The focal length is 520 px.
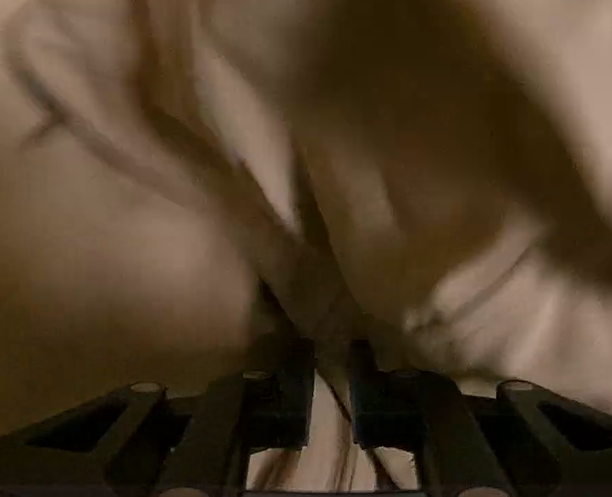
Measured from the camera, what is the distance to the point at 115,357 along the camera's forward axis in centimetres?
13.6

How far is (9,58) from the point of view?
0.129m

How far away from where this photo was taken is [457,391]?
3.58 inches

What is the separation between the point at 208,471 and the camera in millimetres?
69

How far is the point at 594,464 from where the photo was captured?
2.56 inches

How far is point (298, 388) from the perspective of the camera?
0.103 m

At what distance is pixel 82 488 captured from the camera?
6.3 cm

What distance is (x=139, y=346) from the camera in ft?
0.461

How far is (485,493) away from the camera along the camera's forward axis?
62 millimetres
